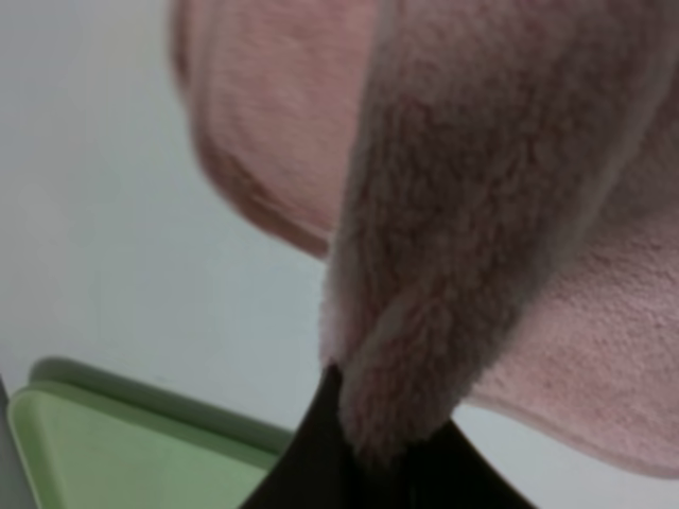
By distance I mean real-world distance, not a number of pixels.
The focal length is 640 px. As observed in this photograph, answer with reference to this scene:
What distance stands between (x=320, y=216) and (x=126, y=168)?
0.077m

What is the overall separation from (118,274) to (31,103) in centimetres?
6.8

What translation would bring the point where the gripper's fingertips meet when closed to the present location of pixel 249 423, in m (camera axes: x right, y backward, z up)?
(-0.042, -0.136, -0.036)

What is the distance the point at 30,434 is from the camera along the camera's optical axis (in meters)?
0.328

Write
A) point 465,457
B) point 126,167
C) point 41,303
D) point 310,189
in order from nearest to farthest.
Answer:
point 465,457 < point 310,189 < point 126,167 < point 41,303

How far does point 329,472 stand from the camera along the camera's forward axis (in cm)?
8.8

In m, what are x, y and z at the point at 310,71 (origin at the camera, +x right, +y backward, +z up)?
(-0.009, -0.164, 0.048)

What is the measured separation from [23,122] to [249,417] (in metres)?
0.137

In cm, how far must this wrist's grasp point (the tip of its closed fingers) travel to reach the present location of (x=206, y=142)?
9.9

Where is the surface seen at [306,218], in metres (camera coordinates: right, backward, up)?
(-0.012, -0.188, 0.012)

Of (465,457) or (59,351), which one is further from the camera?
(59,351)

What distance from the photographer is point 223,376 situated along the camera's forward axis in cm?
25.3

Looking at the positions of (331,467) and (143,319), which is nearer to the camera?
(331,467)

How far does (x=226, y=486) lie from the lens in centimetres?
28.1

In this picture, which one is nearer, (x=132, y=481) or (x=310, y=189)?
(x=310, y=189)

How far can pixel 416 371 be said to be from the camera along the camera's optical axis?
0.098m

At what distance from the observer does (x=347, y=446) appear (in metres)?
0.096

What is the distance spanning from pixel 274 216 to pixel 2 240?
13.8 cm

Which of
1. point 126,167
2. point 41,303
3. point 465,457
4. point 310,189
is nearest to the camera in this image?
point 465,457

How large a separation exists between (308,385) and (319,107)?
111mm

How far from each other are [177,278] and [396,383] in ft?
0.511

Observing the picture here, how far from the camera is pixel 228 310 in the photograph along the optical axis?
23.4cm

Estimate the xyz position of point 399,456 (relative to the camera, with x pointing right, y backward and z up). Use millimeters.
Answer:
(8, -97, -30)

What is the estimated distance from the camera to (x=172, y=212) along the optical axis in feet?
0.722

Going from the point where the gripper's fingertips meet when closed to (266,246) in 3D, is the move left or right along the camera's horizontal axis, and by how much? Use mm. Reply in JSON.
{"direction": "left", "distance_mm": 29}

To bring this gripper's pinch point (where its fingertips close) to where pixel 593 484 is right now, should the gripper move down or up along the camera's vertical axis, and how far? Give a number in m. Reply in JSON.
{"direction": "down", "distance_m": 0.042}

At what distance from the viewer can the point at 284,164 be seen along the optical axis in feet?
0.594
